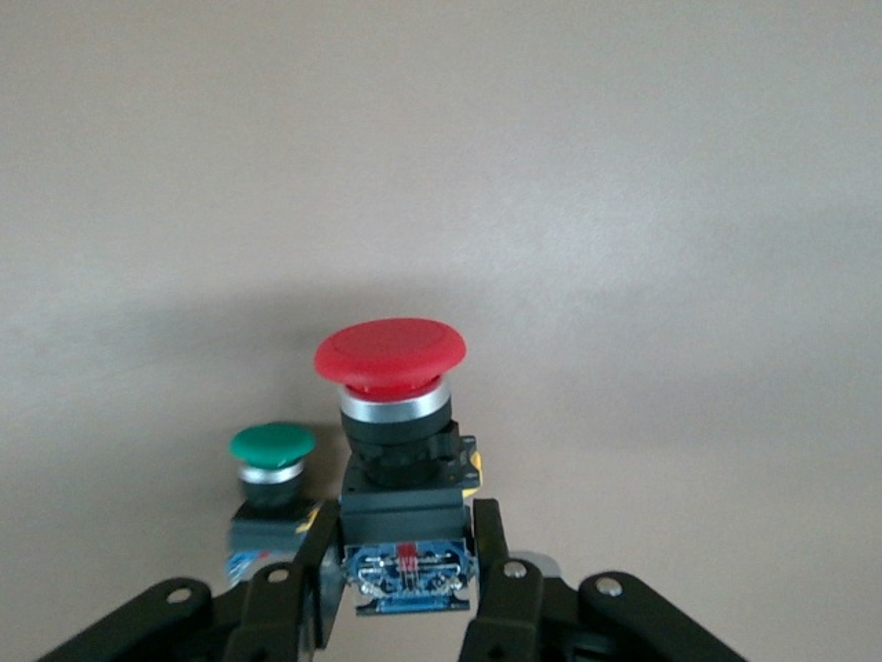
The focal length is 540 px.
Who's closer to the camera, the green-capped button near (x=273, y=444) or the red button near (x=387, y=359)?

red button

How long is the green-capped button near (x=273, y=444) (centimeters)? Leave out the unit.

3.8

